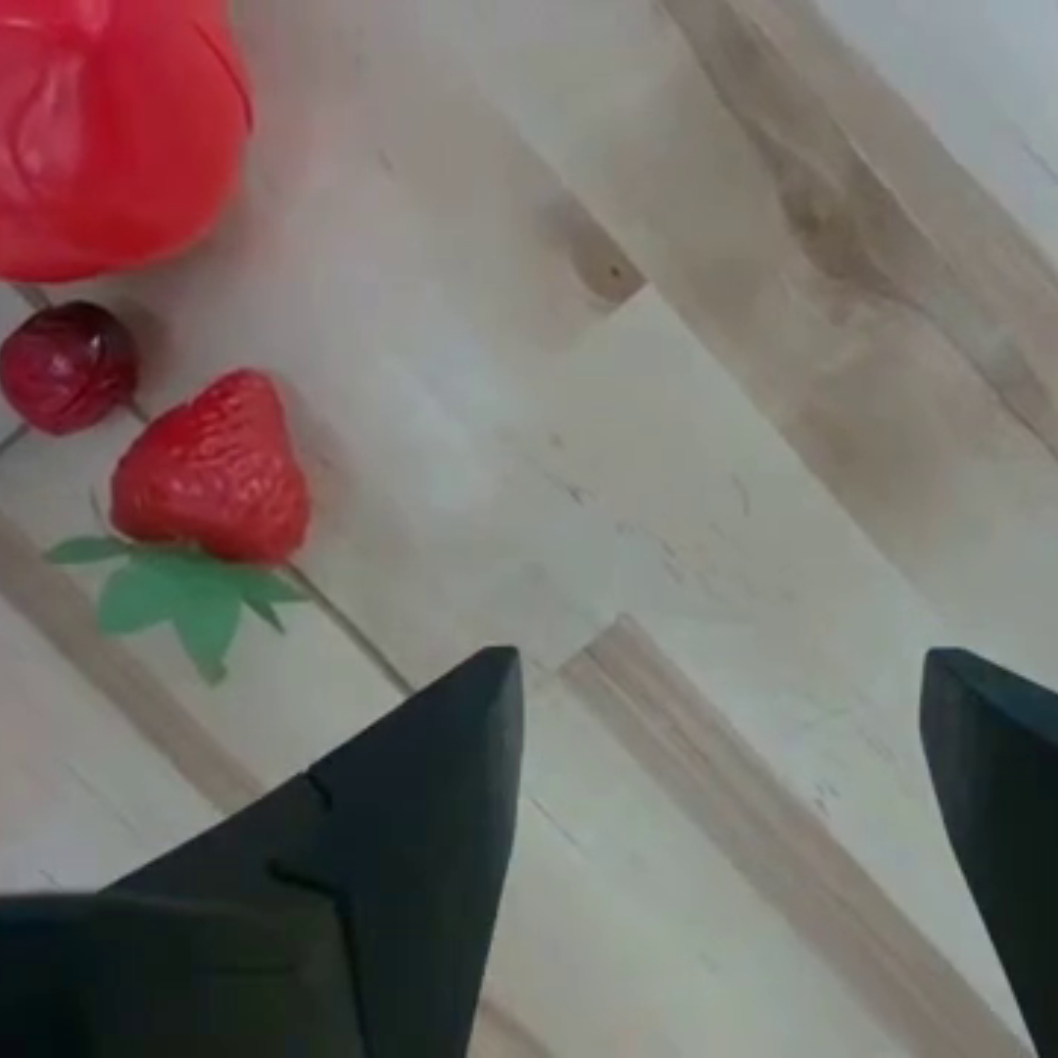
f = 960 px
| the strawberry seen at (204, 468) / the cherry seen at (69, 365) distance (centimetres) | 3 |
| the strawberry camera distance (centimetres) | 15 |
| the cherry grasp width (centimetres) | 2 |
